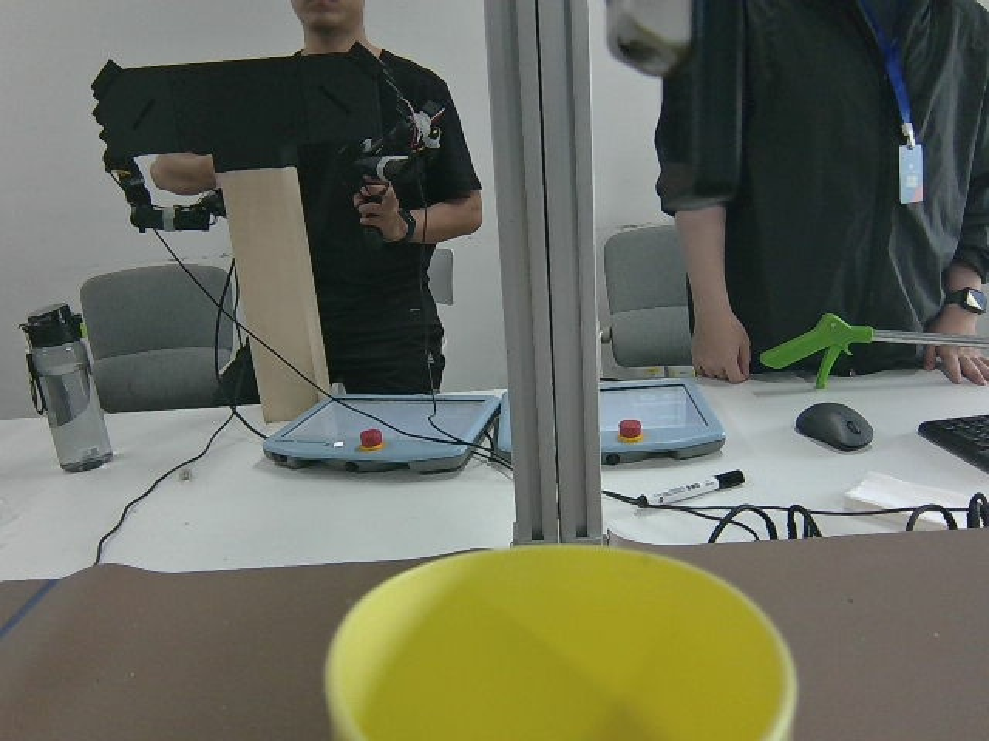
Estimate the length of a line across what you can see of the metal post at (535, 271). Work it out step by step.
Physical span ≈ 6.0 cm
Edges: (501, 273), (594, 269)
Apparent span = sqrt((594 - 501)^2 + (273 - 269)^2) = 93 px
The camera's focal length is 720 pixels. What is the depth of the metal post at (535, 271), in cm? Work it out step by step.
Depth = focal length * physical span / apparent span = 720 * 6.0 / 93 = 46.5 cm
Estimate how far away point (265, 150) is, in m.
1.052
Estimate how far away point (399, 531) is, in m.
0.806
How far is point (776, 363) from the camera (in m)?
1.123
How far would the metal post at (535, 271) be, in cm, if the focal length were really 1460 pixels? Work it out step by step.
Depth = focal length * physical span / apparent span = 1460 * 6.0 / 93 = 94.2 cm
